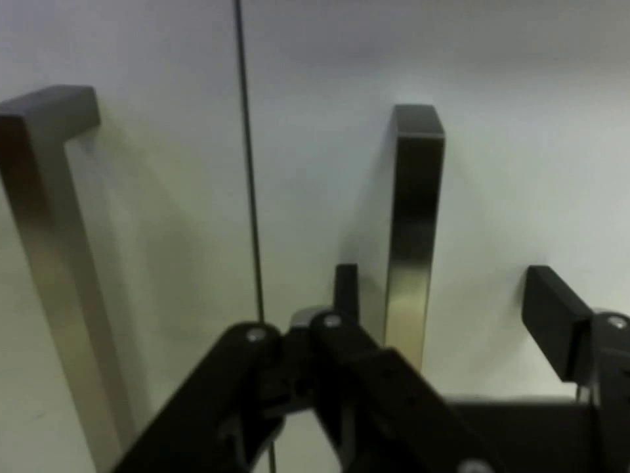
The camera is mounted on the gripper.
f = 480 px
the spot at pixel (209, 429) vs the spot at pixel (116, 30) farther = spot at pixel (116, 30)
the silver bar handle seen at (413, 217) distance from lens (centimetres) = 12.8
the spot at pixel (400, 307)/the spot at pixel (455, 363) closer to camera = spot at pixel (400, 307)
